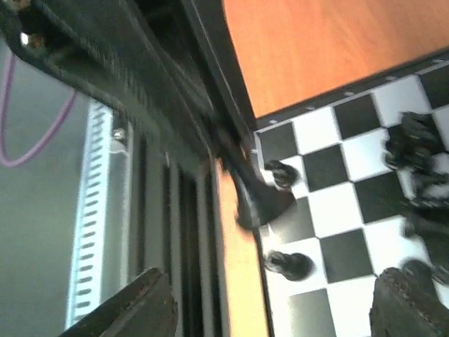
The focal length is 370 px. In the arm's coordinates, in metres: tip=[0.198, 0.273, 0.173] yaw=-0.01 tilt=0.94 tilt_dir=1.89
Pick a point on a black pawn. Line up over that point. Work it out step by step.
Black pawn: at (296, 266)
Going straight down, the gripper lands at: (373, 309)
Gap right in the image ≈ -0.042 m
Gap up in the image ≈ 0.025 m
Image right, in the arm's axes = (cos(yaw), sin(yaw)) = (cos(-0.01), sin(-0.01)) = (1.000, -0.010)
Image up, in the arm's axes = (-sin(yaw), cos(yaw)) = (0.010, 1.000)
Move = gap right × image right + gap up × image up = -0.042 × (1.000, -0.010) + 0.025 × (0.010, 1.000) = (-0.042, 0.025) m
Goal = tip + move = (0.198, 0.273) + (-0.042, 0.025) = (0.156, 0.298) m
Length of the move = √((-0.042)² + 0.025²) = 0.049 m
Lined up before the move (within 0.02 m)? 0.049 ≥ 0.02, so no
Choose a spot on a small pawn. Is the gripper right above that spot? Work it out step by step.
Small pawn: at (284, 173)
Going straight down, the gripper lands at: (373, 309)
Gap right in the image ≈ -0.050 m
Gap up in the image ≈ 0.089 m
Image right, in the arm's axes = (cos(yaw), sin(yaw)) = (cos(-0.01), sin(-0.01)) = (1.000, -0.010)
Image up, in the arm's axes = (-sin(yaw), cos(yaw)) = (0.010, 1.000)
Move = gap right × image right + gap up × image up = -0.050 × (1.000, -0.010) + 0.089 × (0.010, 1.000) = (-0.049, 0.089) m
Goal = tip + move = (0.198, 0.273) + (-0.049, 0.089) = (0.149, 0.362) m
Length of the move = √((-0.049)² + 0.089²) = 0.102 m
Lined up (within 0.02 m)? 0.102 ≥ 0.02, so no
